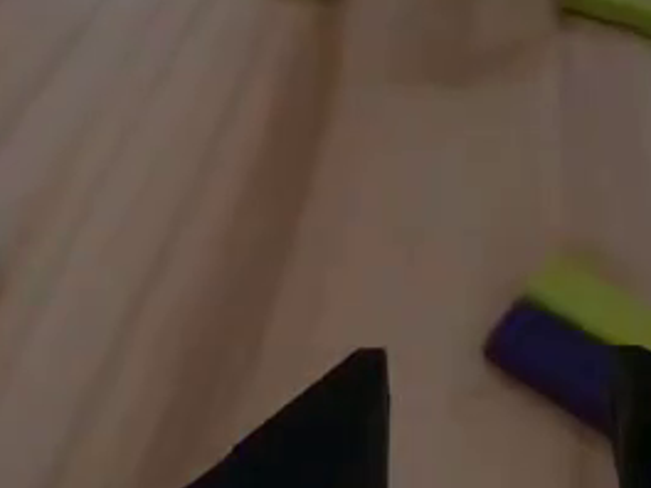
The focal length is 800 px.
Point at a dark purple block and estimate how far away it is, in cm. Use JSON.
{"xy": [538, 348], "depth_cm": 28.3}
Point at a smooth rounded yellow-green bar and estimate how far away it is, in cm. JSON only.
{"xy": [600, 1], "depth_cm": 46.0}
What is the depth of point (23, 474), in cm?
25.2
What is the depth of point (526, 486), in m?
0.261
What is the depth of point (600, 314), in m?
0.296
